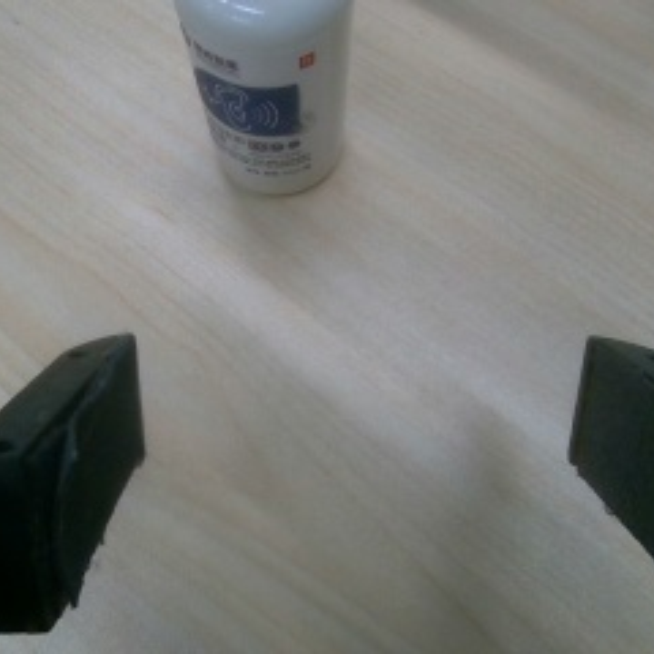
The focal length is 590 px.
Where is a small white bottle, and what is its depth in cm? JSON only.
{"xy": [268, 47], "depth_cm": 9.4}
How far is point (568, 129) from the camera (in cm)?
14.1
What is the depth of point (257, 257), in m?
0.135
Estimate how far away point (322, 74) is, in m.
0.105
